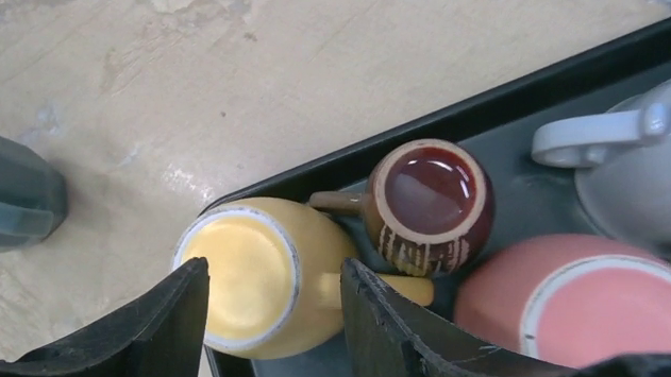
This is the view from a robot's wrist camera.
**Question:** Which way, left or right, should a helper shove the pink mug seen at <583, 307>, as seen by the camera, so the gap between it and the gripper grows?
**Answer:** Right.

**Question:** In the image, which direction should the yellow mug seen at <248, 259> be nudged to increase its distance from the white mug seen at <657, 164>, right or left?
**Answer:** Left.

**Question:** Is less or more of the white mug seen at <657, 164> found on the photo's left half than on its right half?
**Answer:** Less.

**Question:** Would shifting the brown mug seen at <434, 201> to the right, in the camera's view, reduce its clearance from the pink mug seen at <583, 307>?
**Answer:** Yes.

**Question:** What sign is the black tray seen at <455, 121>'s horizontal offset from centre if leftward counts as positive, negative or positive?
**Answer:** Negative.

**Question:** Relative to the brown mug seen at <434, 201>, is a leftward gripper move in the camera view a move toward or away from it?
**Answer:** Away from.

